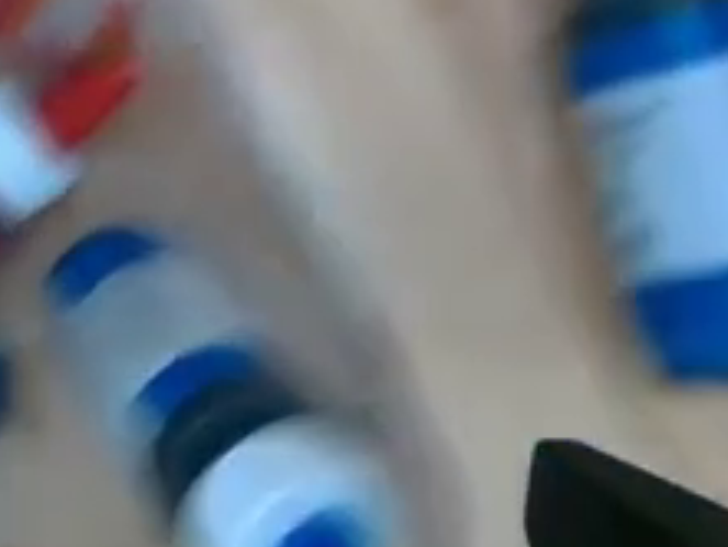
Input: Report the depth value at the spot at pixel (294,202). In cm, please. Roughly is fine.
Output: 24cm
Input: Between the spot at pixel (321,400) and the spot at pixel (676,317), how far is it (cm)? Roughly is fine.
Output: 8cm
Input: Judging by depth only, is the spot at pixel (676,317) nearer to the viewer than the spot at pixel (321,400)? Yes or no?
Output: yes
Input: Find the distance between the spot at pixel (238,341) and the camera. In cm, please. Roughly is fine.
Output: 19cm
Input: Determine the distance from the spot at pixel (235,18) to the spot at pixel (294,202). In cm, please. Roughly is fine.
Output: 4cm
